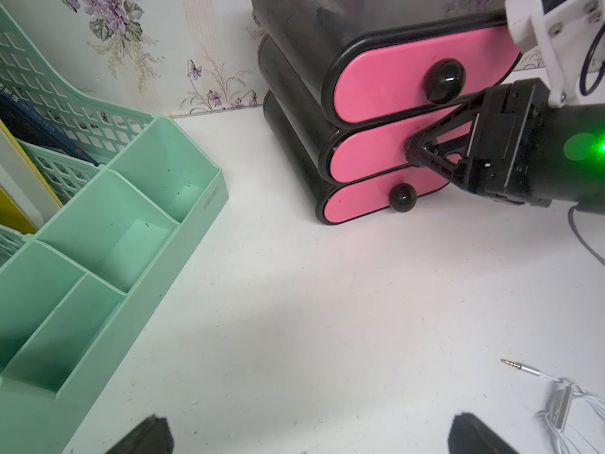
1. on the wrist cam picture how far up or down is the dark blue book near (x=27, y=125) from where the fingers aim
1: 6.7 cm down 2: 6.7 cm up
2
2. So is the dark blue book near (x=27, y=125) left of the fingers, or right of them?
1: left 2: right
1
